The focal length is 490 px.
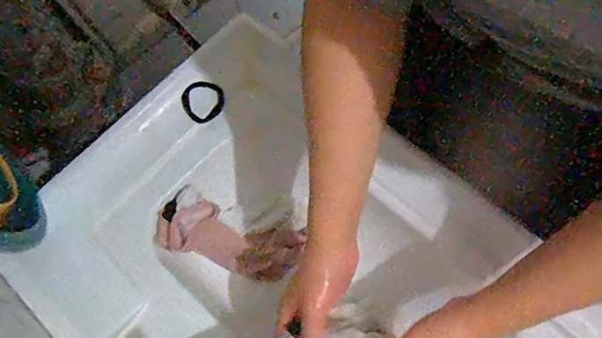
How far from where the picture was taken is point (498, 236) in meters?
0.51

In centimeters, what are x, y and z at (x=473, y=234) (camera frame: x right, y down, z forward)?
(18.0, 6.9, 51.7)

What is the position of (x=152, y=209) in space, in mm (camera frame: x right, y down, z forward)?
(-169, 47, 563)

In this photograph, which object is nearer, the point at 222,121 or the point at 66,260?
the point at 66,260

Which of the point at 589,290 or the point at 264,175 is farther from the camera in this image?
the point at 264,175

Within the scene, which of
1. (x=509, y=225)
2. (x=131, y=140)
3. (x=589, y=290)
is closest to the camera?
(x=589, y=290)

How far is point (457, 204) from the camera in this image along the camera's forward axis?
52.5 cm

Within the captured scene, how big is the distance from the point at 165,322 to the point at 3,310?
154 mm

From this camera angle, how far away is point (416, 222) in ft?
1.77

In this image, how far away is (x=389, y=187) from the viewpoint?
1.798 ft

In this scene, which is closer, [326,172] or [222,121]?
[326,172]

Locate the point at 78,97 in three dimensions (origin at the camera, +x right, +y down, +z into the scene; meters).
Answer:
(-0.240, -0.077, 0.533)

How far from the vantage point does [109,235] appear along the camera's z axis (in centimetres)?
54.2

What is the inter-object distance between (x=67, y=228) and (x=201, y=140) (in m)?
0.17

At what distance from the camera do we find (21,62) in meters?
0.47

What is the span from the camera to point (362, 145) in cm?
41.5

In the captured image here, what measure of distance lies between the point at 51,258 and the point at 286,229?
10.20 inches

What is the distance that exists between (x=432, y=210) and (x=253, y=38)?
30.4cm

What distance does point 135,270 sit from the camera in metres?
0.54

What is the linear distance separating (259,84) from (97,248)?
0.871 ft

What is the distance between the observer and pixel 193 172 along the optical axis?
1.898 ft

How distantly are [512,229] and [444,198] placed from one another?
7.3 cm

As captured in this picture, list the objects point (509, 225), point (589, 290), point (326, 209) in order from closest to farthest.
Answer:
point (589, 290), point (326, 209), point (509, 225)
